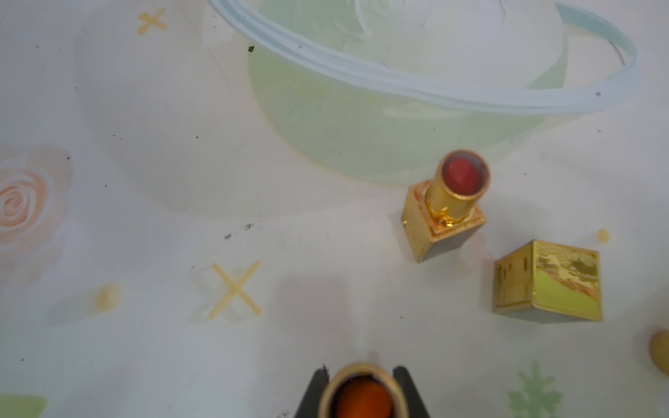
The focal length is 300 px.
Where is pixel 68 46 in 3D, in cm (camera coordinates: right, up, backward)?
(-17.6, 10.1, -21.8)

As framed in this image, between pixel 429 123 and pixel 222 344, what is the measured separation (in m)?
0.148

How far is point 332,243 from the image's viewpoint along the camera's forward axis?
152mm

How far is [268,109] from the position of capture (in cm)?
18.3

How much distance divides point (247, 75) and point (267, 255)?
10.8 cm

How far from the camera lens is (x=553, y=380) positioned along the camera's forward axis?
12.1 centimetres

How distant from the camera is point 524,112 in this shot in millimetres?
161

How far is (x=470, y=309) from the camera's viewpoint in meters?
0.134

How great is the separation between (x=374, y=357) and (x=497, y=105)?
0.142 meters

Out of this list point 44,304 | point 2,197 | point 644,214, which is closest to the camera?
point 644,214

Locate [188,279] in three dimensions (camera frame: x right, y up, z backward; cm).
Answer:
(-7.1, -3.2, -15.6)

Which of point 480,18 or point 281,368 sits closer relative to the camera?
point 281,368

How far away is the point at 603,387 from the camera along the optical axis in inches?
4.64

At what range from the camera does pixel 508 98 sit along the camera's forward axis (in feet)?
0.543

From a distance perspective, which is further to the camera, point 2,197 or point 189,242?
point 2,197

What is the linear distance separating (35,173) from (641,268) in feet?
1.052

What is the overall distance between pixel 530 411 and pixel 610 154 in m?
0.127

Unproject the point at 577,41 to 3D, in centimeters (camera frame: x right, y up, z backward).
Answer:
(14.9, 9.5, -17.2)

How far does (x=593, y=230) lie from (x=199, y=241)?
0.196m

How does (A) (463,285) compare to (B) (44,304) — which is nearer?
(A) (463,285)

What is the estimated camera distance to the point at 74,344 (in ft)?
0.505

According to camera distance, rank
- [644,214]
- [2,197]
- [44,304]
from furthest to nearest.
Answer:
[2,197] > [44,304] > [644,214]

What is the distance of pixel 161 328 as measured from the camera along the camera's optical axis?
5.93 inches
